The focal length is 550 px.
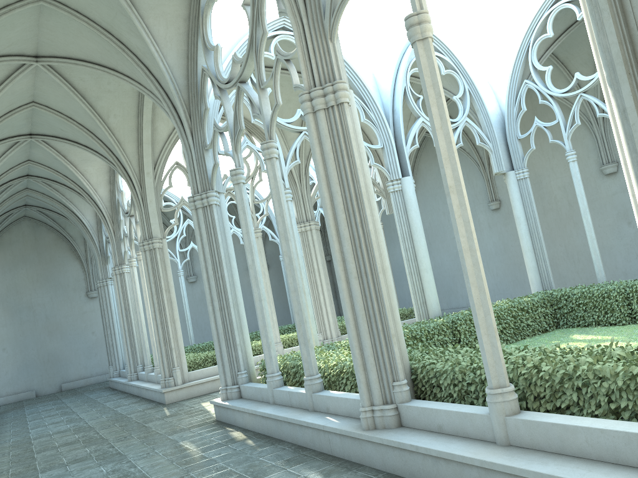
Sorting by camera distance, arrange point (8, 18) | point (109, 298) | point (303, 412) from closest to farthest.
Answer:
1. point (303, 412)
2. point (8, 18)
3. point (109, 298)

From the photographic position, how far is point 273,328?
15367mm

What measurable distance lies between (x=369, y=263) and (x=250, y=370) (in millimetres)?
4914

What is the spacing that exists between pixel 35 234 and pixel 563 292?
21719mm

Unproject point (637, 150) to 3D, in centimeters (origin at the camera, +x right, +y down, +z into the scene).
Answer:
(176, -49, 305)

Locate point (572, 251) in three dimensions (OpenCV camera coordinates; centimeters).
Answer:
(825, 42, 1799)

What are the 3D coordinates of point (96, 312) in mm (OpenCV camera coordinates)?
(-10065, 3317, 25037)

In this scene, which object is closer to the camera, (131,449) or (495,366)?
(495,366)

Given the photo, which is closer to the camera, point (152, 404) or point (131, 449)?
point (131, 449)

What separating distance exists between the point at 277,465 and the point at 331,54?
4.72m

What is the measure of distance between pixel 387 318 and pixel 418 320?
21.5 ft

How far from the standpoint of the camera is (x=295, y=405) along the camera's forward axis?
776 cm

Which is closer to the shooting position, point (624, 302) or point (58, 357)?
point (624, 302)

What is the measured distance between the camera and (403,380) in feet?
18.7

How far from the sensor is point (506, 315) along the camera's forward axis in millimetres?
12060

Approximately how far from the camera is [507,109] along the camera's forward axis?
1433 centimetres

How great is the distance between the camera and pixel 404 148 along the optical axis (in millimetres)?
12531

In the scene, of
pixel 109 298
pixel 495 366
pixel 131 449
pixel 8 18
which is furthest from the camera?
pixel 109 298

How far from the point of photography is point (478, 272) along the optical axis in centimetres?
457

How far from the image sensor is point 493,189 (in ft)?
67.1

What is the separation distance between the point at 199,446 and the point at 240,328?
2329 mm

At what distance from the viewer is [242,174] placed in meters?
8.80

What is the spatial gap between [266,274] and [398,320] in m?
9.74
